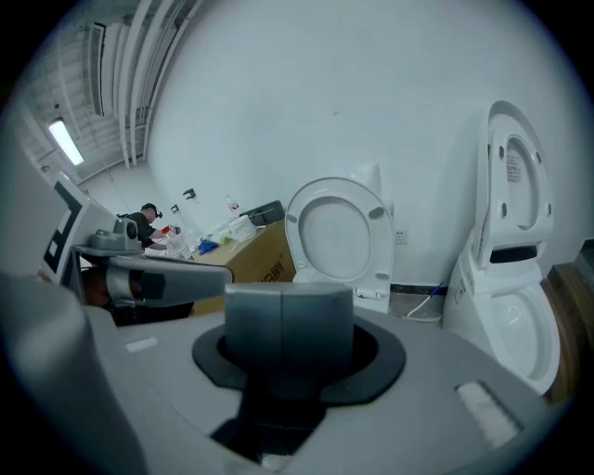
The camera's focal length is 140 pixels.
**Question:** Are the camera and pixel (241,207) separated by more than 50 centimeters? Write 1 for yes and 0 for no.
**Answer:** 1

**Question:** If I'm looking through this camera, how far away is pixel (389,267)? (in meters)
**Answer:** 0.355 meters.

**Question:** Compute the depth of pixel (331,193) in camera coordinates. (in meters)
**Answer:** 0.360 meters.

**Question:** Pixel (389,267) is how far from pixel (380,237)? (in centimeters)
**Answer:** 10.0 centimeters.

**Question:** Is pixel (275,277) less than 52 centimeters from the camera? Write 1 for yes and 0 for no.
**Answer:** 0

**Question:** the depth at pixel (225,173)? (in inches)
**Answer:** 37.4 inches.

